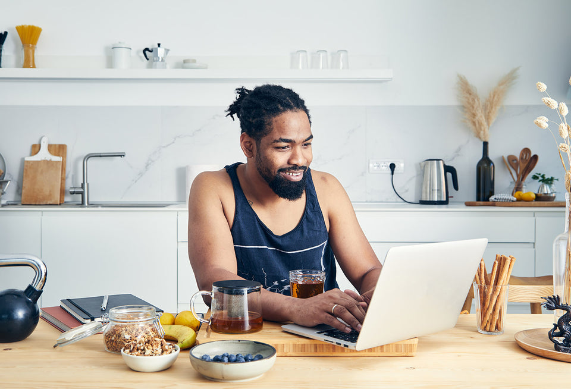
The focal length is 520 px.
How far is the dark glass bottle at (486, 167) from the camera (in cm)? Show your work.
Edge pixels: (485, 141), (485, 201)
True size parallel to the image plane ≈ 39.4 cm
Apparent size = 201 - 141 = 60 px
Distance from the camera = focal length · true size / apparent size = 520 · 39.4 / 60 = 341.5 cm
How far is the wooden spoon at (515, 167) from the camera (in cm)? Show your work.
Edge pixels: (514, 155), (514, 181)
True size parallel to the image plane ≈ 17.6 cm
Apparent size = 181 - 155 = 26 px
Distance from the camera = focal length · true size / apparent size = 520 · 17.6 / 26 = 352.0 cm
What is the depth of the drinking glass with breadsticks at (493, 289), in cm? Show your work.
Edge pixels: (497, 254), (483, 333)
True size parallel to the image plane ≈ 18.0 cm
Apparent size = √((497 - 483)² + (333 - 254)²) = 80 px
Distance from the camera = focal length · true size / apparent size = 520 · 18.0 / 80 = 117.0 cm
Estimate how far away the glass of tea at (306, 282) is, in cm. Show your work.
Edge pixels: (289, 283), (324, 283)
True size parallel to the image plane ≈ 8.8 cm
Apparent size = 324 - 289 = 35 px
Distance from the camera = focal length · true size / apparent size = 520 · 8.8 / 35 = 130.7 cm
